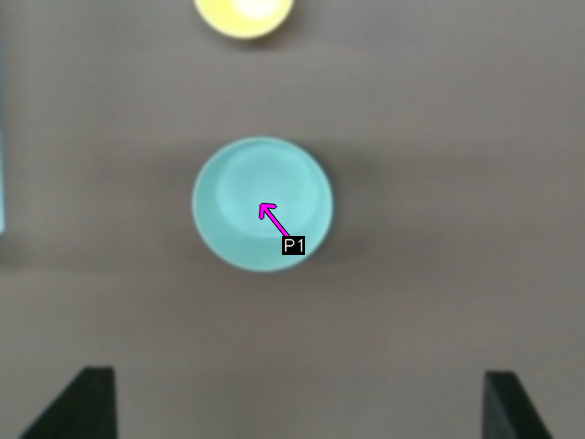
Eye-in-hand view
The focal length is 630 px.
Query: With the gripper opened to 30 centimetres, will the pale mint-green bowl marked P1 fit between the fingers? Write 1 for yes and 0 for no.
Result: 1
